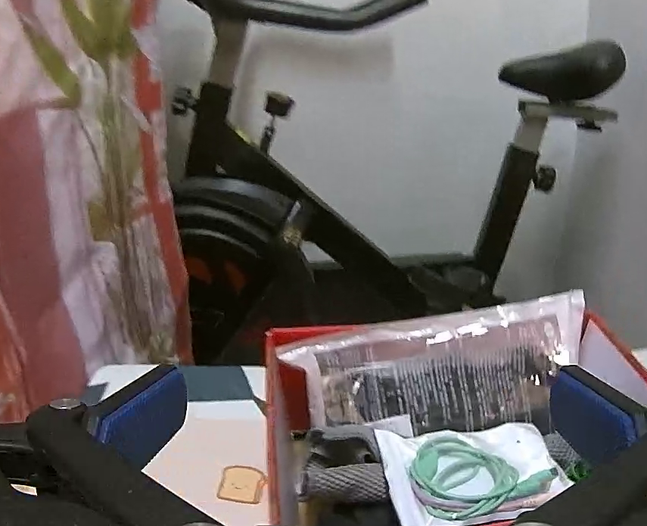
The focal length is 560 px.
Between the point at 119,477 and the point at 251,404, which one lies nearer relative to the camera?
the point at 119,477

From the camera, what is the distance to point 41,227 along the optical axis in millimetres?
502

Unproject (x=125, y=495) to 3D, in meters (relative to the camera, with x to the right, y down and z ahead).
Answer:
(-0.028, 0.032, 0.071)

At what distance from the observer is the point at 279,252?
1035 mm

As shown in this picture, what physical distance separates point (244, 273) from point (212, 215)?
0.416ft

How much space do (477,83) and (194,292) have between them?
0.77 metres

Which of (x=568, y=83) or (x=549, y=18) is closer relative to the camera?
(x=568, y=83)

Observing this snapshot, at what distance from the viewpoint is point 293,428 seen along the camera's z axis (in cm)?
46.0

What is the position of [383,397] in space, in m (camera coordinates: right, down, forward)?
(0.048, 0.111, 0.460)

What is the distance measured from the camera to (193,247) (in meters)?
1.03

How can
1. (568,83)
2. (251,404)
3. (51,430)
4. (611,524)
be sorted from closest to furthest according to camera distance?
(611,524), (51,430), (251,404), (568,83)

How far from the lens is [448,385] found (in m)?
0.46

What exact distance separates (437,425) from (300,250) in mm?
633

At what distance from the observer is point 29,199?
1.566 ft

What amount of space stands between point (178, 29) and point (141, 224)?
615mm

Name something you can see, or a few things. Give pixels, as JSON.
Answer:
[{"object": "red box", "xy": [282, 407]}]

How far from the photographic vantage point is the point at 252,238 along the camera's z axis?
102.1 cm

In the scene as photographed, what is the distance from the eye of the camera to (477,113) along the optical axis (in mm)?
1254
